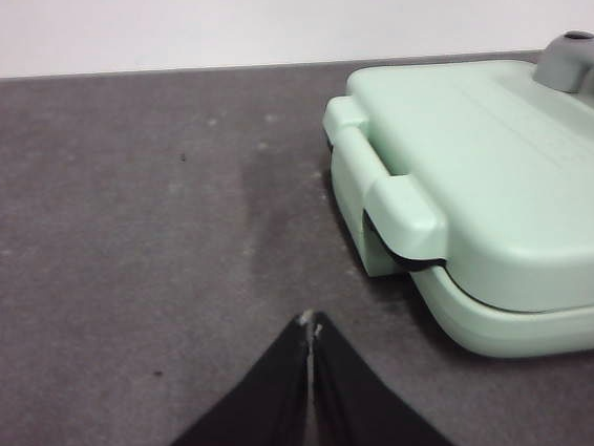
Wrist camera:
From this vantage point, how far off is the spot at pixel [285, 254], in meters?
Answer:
0.326 m
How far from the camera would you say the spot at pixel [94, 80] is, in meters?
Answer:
0.631 m
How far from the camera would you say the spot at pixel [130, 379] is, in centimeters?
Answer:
24.6 cm
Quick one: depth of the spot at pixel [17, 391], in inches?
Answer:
9.5 in
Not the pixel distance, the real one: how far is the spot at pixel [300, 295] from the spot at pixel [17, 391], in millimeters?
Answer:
154 mm
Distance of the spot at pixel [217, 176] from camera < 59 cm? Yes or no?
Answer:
Yes
